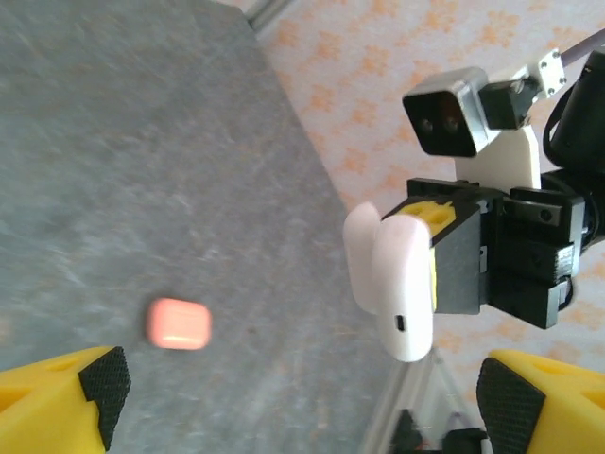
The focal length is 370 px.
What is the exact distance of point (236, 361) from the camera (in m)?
0.400

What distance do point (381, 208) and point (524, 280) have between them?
1.856 ft

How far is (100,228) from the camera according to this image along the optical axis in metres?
0.339

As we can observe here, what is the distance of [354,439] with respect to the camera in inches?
19.67

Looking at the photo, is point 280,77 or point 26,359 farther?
point 280,77

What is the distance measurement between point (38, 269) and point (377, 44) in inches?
24.16

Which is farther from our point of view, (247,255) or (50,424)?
(247,255)

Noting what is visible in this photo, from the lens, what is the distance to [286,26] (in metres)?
0.719

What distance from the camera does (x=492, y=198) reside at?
0.195 meters

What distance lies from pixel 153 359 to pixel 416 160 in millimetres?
554

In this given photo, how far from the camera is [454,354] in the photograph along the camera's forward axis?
2.562 ft

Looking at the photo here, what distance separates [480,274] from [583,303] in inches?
23.36

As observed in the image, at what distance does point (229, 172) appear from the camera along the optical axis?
1.638 feet

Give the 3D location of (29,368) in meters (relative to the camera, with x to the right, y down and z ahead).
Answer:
(-0.054, 0.028, 0.074)

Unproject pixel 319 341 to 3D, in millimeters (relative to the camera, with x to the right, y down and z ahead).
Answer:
(31, 158, 516)

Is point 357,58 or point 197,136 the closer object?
point 197,136

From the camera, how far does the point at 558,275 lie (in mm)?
181

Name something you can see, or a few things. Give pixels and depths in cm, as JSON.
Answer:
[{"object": "pink case", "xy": [178, 324], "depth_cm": 34.1}]
